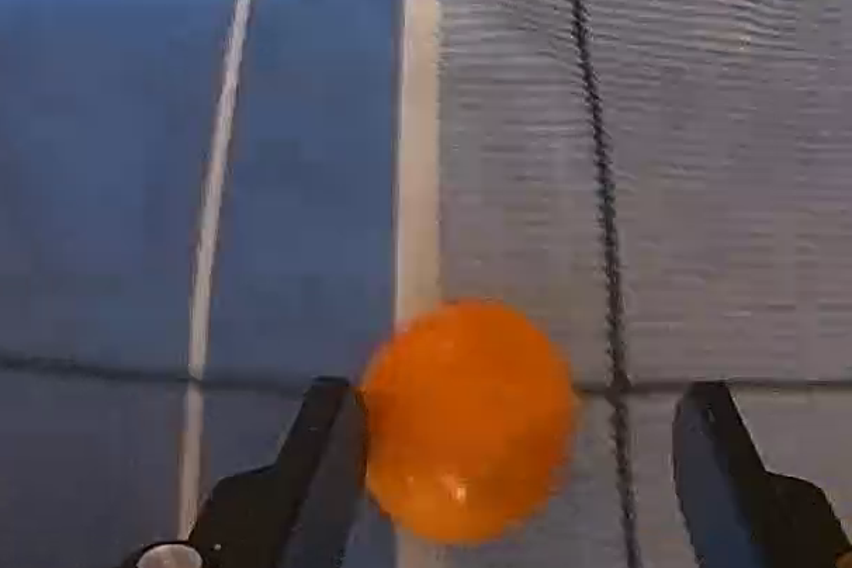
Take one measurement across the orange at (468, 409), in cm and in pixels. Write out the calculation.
True span ≈ 3.9 cm
Edge pixels: (468, 301), (468, 543)
Span in pixels = 543 − 301 = 242 px
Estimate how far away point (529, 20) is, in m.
0.191
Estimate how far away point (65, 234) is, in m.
0.149
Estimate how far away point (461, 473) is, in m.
0.122
